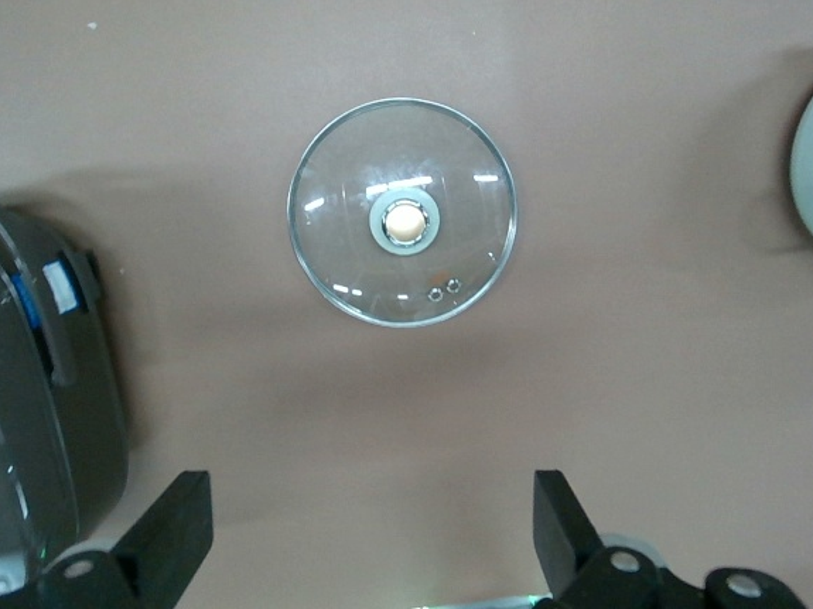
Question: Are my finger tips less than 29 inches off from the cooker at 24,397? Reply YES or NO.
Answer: YES.

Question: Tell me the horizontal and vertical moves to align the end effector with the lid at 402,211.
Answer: Correction is 0.1 inches to the right and 3.7 inches up.

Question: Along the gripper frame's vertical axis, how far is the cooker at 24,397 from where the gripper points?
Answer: In the gripper's frame, the vertical correction needed to align with the cooker at 24,397 is 2.3 inches down.

